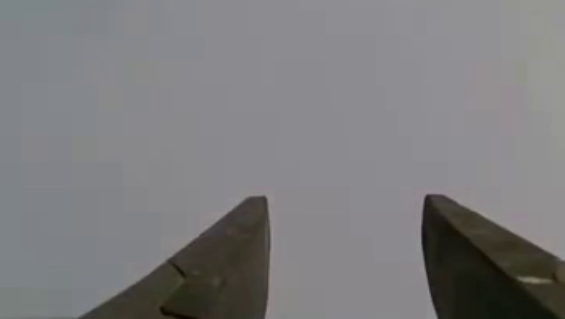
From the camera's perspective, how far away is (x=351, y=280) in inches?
9.86

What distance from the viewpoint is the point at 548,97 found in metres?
0.35

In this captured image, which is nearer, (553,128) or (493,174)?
(493,174)

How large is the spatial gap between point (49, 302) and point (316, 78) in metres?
0.17

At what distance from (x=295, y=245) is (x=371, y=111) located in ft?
0.30

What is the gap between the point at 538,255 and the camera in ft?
0.25

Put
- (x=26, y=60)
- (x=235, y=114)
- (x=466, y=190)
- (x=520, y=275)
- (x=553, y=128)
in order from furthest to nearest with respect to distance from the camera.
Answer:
(x=553, y=128) > (x=466, y=190) > (x=235, y=114) > (x=26, y=60) > (x=520, y=275)

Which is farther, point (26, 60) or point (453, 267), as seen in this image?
point (26, 60)

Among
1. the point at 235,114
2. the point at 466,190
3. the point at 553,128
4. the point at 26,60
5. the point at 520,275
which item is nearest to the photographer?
the point at 520,275

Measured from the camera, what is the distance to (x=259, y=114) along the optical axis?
261mm

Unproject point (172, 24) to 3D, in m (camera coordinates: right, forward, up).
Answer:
(-0.055, 0.260, 0.069)

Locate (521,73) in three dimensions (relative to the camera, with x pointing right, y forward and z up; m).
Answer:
(0.164, 0.344, 0.059)

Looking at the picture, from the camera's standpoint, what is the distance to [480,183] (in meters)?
0.30

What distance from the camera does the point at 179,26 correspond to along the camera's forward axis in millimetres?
261

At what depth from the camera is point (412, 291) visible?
0.853 feet

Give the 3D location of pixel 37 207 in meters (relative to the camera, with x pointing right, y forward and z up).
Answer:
(-0.099, 0.211, -0.019)

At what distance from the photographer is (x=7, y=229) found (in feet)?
0.67

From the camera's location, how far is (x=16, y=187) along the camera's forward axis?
0.692 ft

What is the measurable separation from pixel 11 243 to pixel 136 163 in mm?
58

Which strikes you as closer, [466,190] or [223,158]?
[223,158]

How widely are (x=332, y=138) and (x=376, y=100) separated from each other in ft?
0.13

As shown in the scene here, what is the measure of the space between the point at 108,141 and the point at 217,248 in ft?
0.54
